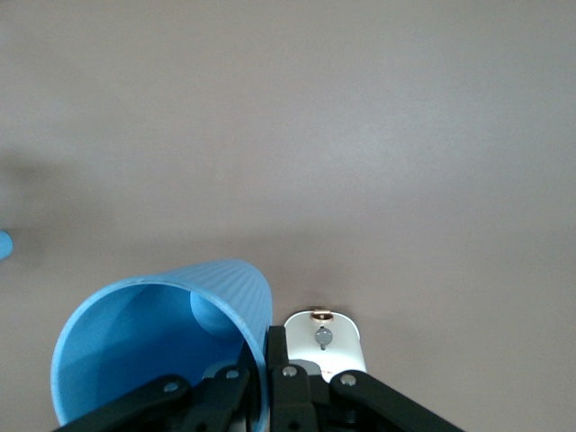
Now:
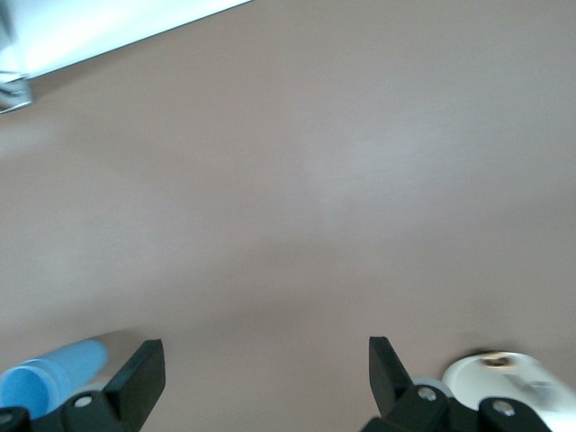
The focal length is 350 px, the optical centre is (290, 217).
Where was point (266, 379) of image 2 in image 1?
hidden
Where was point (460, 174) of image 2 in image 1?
[336, 158]
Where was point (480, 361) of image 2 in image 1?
[310, 314]
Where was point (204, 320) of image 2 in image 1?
[102, 235]
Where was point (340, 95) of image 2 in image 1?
[251, 67]
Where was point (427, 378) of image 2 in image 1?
[273, 321]
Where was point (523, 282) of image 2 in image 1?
[366, 260]
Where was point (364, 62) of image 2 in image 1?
[278, 42]
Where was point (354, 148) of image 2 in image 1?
[253, 115]
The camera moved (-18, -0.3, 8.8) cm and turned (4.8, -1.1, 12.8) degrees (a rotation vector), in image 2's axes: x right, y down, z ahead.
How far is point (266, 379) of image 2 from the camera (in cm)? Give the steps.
Same point in image 1: hidden, so can't triangulate
Depth ≈ 55.6 cm
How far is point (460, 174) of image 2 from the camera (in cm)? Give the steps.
Same point in image 1: (336, 158)
Lens distortion: small
Corrected for the turn = (336, 158) rotated by (-4.8, 1.1, -12.8) degrees = (331, 178)
Parallax in x = 331 - 460 = -129 px
Pixels from centre = 331 - 290 = 41 px
Depth = (focal length × move right - pixels from centre × move ahead) / parallax = (350 × (-18) - 41 × 8.8) / (-129) = (-6300 - 360.8) / (-129) = -6660.8 / (-129) = 51.6 cm
